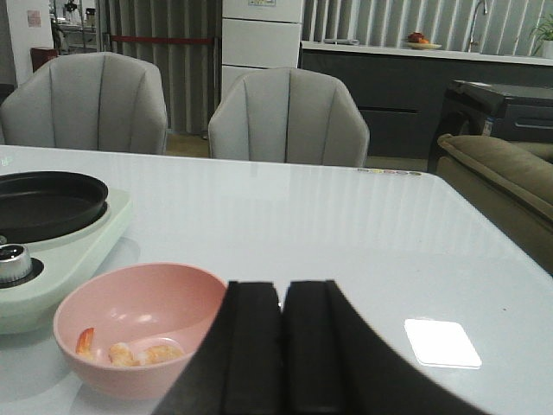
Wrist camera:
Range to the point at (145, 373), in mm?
282 mm
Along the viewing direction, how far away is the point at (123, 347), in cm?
35.3 cm
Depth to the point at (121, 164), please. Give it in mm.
822 mm
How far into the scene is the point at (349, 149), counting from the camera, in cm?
125.7 cm
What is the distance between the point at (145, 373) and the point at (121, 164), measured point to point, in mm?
606 mm
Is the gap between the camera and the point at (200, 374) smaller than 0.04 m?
nope
